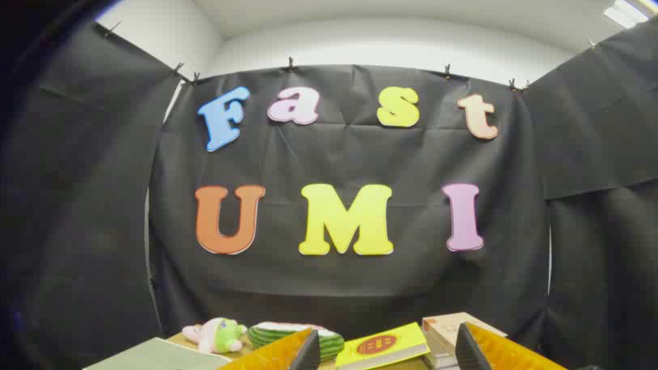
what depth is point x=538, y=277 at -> That's 0.736 m.
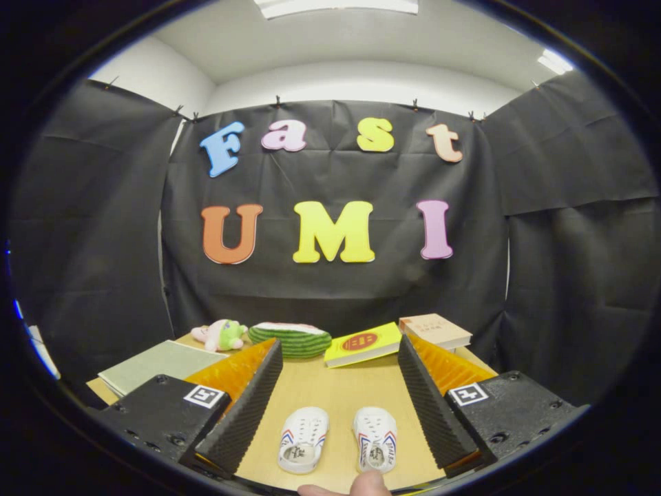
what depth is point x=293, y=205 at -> That's 0.965 m.
